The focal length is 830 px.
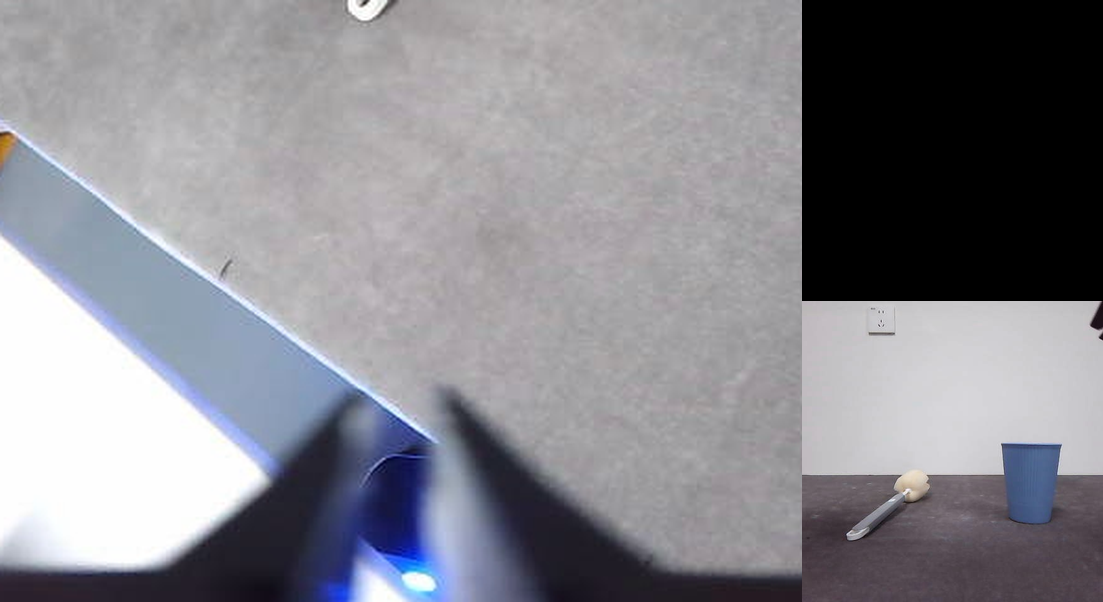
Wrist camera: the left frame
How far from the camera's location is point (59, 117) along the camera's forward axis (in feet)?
1.507

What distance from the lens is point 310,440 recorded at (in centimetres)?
10.6

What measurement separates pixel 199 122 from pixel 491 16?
0.511 feet

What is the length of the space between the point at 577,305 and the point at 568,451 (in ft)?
0.175

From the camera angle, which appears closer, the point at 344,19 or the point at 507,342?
the point at 507,342

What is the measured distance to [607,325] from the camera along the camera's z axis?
0.306 metres

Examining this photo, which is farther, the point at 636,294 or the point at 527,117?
the point at 527,117

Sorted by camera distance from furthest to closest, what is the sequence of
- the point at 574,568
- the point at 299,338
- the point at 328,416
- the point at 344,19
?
1. the point at 344,19
2. the point at 299,338
3. the point at 328,416
4. the point at 574,568

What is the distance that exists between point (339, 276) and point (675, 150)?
14.6 centimetres

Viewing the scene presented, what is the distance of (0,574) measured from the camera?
2.12 inches

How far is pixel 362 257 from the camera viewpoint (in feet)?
1.170

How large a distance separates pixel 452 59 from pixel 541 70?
4.2 cm

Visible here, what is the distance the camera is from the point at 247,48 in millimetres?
413

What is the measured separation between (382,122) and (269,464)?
0.157 m

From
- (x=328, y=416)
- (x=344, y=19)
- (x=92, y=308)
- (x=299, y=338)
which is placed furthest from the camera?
(x=92, y=308)

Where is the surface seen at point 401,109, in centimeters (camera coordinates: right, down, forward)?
(0.0, -8.5, 36.6)

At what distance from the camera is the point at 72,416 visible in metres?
0.406

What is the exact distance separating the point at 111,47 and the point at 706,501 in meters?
0.377

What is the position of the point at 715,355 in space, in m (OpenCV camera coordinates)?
(0.108, 0.019, 0.288)

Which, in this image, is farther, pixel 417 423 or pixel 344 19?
pixel 344 19

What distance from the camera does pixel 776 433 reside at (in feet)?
0.904

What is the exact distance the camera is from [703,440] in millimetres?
284

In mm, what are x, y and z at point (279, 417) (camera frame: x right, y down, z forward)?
(-173, 166, 1192)
